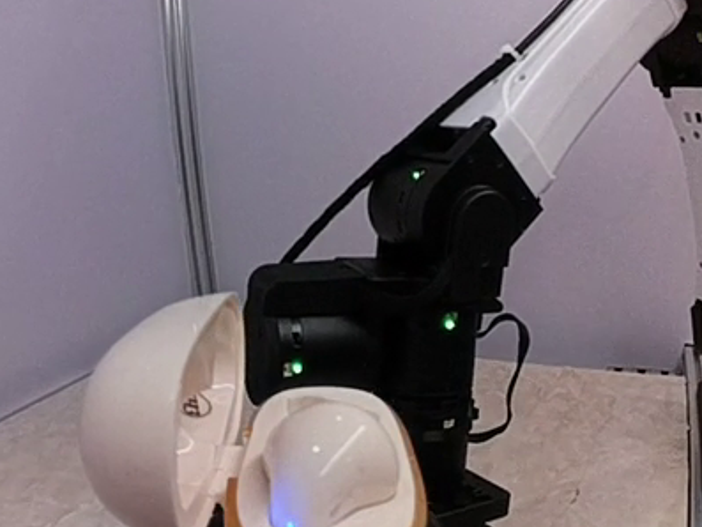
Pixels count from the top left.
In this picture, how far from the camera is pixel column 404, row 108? About 31.4 in
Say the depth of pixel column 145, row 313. About 36.1 in
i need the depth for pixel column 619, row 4 About 12.5 in
